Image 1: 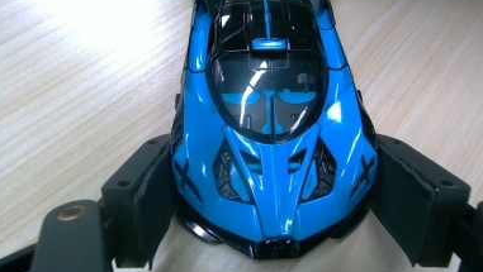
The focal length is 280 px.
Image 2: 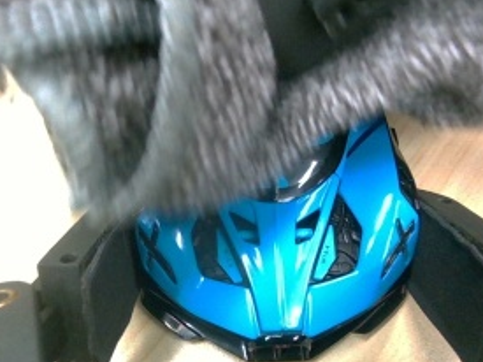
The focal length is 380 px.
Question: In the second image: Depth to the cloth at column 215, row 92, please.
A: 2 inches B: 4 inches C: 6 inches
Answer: A: 2 inches

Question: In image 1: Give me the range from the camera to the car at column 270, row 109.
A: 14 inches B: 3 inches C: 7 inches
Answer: B: 3 inches

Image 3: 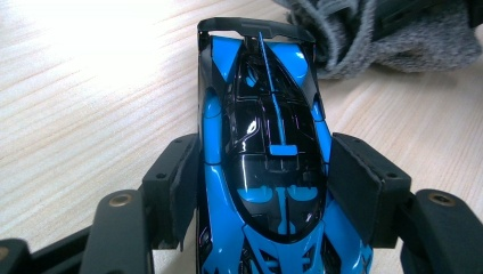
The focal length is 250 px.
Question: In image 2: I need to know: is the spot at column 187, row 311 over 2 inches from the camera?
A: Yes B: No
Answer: A: Yes

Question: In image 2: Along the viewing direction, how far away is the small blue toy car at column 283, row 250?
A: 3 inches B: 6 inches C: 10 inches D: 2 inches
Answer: A: 3 inches

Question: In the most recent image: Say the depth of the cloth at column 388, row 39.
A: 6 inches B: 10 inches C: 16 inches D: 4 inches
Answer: A: 6 inches

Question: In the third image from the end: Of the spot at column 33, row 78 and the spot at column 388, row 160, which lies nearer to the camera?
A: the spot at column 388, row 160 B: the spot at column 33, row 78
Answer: A: the spot at column 388, row 160

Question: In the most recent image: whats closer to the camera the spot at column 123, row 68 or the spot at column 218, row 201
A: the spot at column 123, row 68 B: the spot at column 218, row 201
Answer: B: the spot at column 218, row 201

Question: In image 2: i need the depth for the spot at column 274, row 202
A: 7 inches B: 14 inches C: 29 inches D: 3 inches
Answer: D: 3 inches

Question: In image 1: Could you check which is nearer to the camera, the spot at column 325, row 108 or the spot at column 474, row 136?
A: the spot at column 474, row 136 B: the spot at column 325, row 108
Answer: B: the spot at column 325, row 108

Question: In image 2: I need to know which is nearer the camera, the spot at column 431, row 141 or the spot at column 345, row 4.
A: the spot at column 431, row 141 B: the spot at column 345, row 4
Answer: B: the spot at column 345, row 4

